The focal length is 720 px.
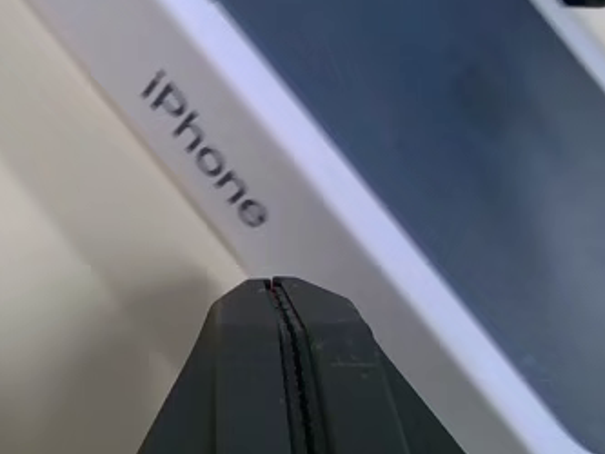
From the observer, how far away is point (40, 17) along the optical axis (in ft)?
0.37

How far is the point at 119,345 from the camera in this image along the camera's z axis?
100 millimetres

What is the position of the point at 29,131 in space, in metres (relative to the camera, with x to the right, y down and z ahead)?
(-0.042, -0.015, 0.107)

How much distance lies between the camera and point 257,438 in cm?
6.3

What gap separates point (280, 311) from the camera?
83 millimetres

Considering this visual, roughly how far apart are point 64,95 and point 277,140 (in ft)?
0.14

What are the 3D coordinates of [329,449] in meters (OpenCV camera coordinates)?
(0.002, 0.020, 0.063)

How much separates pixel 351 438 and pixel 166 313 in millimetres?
52

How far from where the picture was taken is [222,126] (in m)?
0.10

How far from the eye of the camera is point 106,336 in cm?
9.9

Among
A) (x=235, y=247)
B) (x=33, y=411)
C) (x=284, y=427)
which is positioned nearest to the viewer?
(x=284, y=427)

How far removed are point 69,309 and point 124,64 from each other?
0.126 feet

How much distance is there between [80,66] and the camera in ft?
0.37

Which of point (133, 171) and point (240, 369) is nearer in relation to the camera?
point (240, 369)

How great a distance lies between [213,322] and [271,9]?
5.1cm

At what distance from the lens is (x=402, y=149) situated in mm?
112

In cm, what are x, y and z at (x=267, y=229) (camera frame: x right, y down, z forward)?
(-0.5, 0.0, 10.6)

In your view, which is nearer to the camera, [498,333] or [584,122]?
[498,333]

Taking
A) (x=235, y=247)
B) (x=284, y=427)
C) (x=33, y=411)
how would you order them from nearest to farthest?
(x=284, y=427) < (x=33, y=411) < (x=235, y=247)

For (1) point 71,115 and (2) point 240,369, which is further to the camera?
(1) point 71,115

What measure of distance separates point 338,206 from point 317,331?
1.01 inches

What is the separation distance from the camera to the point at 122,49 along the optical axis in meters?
0.10
